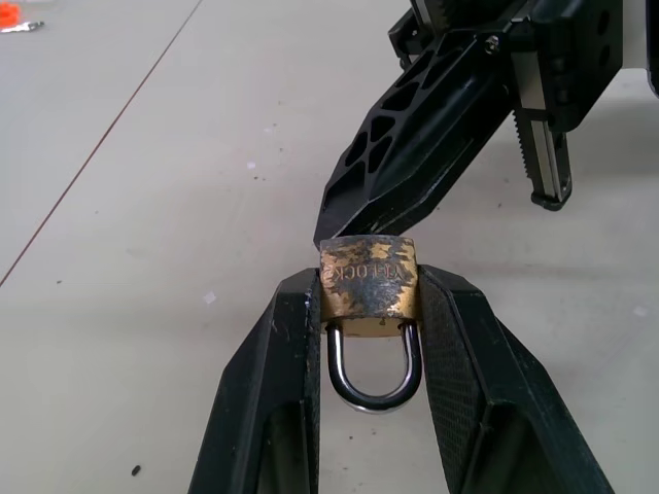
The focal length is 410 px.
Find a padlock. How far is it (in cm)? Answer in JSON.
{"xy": [369, 277], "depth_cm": 9.2}
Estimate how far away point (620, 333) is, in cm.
16.3
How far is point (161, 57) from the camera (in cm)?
31.4
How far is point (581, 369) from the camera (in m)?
0.154
